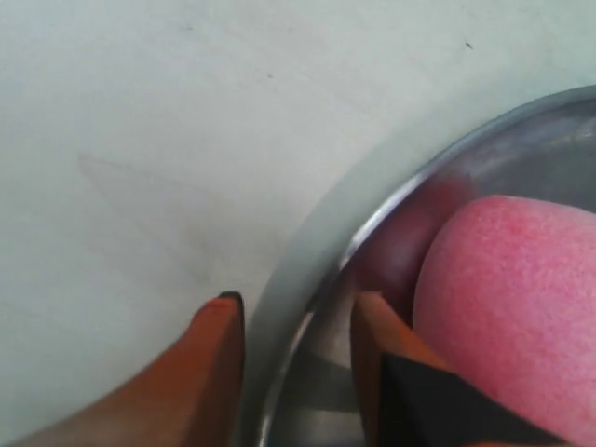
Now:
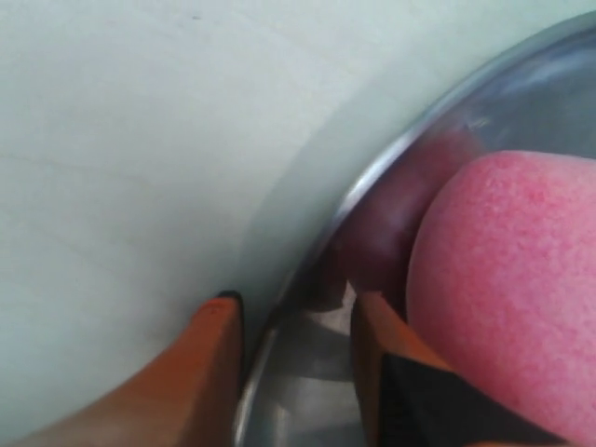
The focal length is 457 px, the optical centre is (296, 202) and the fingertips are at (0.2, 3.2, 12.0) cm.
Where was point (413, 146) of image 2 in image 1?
[422, 186]
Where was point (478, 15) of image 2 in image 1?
[484, 86]
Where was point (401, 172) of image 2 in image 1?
[412, 207]
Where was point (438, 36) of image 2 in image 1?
[452, 100]
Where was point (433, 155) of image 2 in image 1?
[439, 195]
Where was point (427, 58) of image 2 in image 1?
[442, 116]
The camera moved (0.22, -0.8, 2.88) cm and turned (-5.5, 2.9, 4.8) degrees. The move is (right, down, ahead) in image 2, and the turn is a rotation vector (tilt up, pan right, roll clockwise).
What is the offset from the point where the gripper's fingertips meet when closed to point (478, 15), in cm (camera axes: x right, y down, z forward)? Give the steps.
Match in image 1: (484, 86)
Lens distortion: small
Without the rotation = (484, 86) rotated by (5.5, -2.9, -4.8) degrees = (451, 26)
Disparity in x = 451 - 478 = -27 px
Pixels from centre = 451 - 296 = 155 px
Depth = (focal length · move right - pixels from centre · move ahead) / disparity = (457 · 0.22 - 155 · 2.88) / (-27) = (100.54 - 446.4) / (-27) = -345.86 / (-27) = 12.8 cm
Right of the camera = (x - centre x) · depth / focal length = (478 - 296) · 12.8 / 457 = 5.1 cm
Down from the camera = (y - centre y) · depth / focal length = (15 - 202) · 12.8 / 457 = -5.2 cm
Offset = (right, down, depth) - fingertips = (5.1, -5.2, 12.8) - (0.2, 3.2, 12.0) = (4.9, -8.4, 0.8) cm
Between the fingers? no
